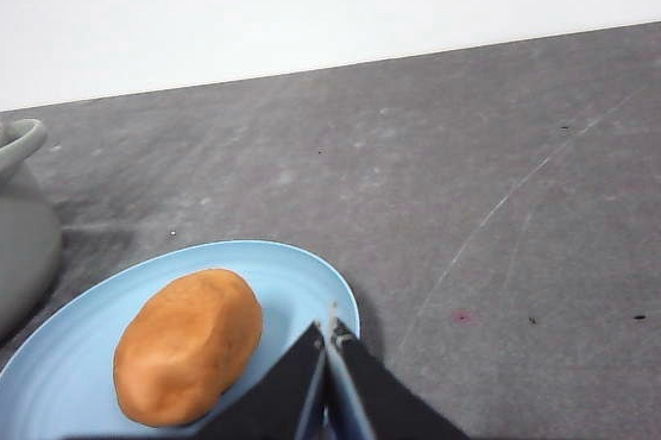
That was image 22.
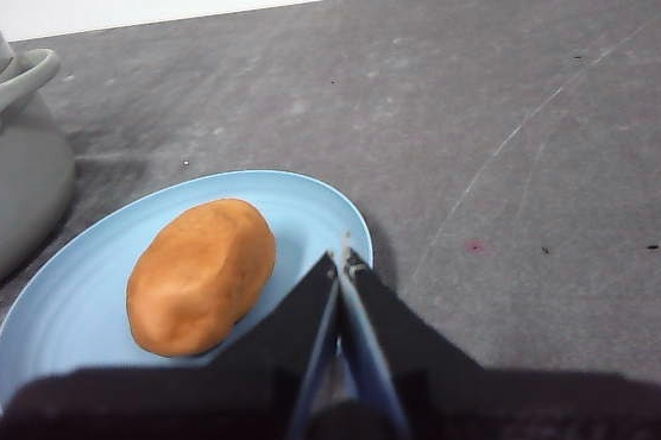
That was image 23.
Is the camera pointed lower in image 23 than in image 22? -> yes
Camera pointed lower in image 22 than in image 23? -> no
